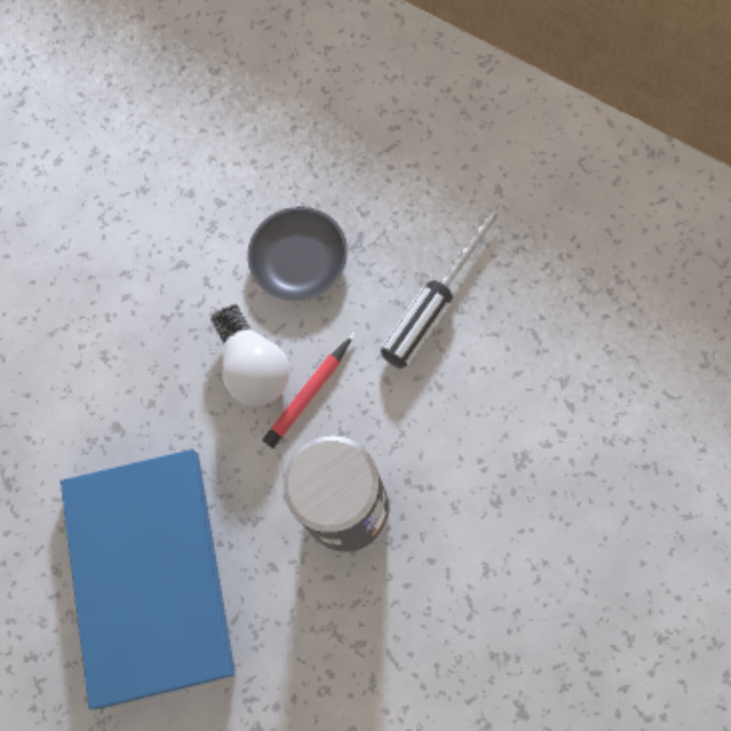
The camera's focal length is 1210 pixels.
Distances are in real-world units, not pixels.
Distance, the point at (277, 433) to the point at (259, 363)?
about 62 millimetres

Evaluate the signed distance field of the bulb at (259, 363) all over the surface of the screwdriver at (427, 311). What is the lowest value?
about 73 millimetres

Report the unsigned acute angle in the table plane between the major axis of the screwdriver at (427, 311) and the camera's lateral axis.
about 55 degrees

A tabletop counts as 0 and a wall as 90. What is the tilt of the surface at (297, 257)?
about 0 degrees

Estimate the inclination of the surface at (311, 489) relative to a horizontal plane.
about 0 degrees

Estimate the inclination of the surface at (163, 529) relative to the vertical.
about 90 degrees

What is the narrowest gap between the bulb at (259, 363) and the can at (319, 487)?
about 67 millimetres

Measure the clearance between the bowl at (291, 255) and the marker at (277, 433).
about 41 millimetres

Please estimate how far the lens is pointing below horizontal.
about 74 degrees

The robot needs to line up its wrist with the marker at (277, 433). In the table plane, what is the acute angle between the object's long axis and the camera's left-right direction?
about 53 degrees

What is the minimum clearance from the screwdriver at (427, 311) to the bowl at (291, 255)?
about 61 millimetres

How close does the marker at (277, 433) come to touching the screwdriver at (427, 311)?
about 26 millimetres

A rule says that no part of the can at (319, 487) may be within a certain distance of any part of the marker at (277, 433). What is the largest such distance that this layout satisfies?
about 42 millimetres

